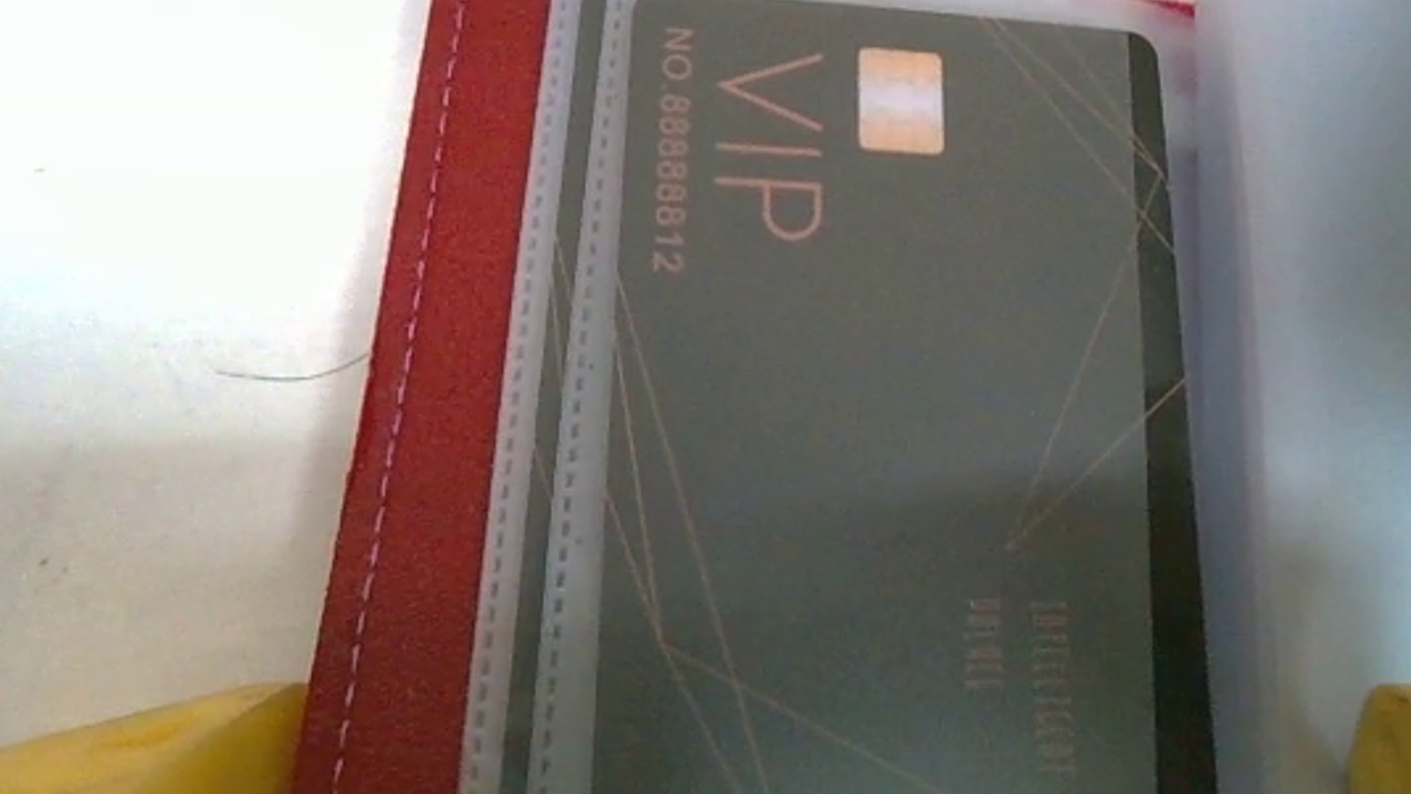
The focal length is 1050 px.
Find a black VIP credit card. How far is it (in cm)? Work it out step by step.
Location: (900, 705)
Endpoints: (607, 474), (1190, 474)
Apparent size = 1190 - 607 = 583 px
Actual size: about 5.4 cm
Distance = focal length * actual size / apparent size = 1050 * 5.4 / 583 = 9.7 cm
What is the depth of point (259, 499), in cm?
9.8
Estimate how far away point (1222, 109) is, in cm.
10.4
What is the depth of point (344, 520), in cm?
9.1
